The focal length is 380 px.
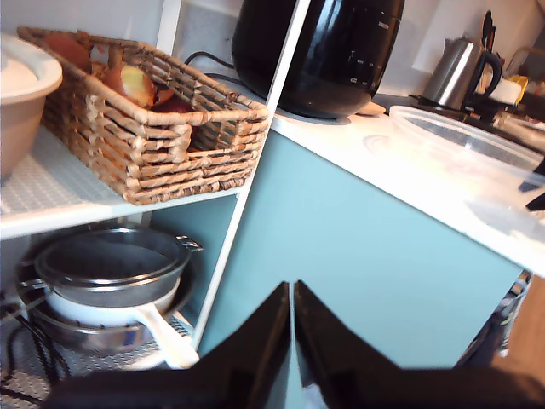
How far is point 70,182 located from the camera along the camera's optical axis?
42.4cm

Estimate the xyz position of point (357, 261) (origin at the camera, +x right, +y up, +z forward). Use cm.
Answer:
(10.7, -7.0, 55.0)

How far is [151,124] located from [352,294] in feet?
1.202

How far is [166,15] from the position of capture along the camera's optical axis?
655 millimetres

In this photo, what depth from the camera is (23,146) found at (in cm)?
37.5

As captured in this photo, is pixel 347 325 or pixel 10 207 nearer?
pixel 10 207

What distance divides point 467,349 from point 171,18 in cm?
67.3

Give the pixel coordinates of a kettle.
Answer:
(460,72)

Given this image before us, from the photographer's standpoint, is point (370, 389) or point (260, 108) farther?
point (260, 108)

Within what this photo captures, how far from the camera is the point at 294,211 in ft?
1.992

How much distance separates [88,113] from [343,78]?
1.179 ft

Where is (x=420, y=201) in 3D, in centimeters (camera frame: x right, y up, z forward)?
(16.8, 1.3, 46.9)

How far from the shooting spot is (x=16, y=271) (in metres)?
0.550

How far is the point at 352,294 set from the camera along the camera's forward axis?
567 mm

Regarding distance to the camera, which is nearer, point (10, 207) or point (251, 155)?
point (10, 207)

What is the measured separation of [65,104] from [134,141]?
0.467ft

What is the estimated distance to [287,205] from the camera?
0.614 meters

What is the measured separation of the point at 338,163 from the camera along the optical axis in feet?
1.740
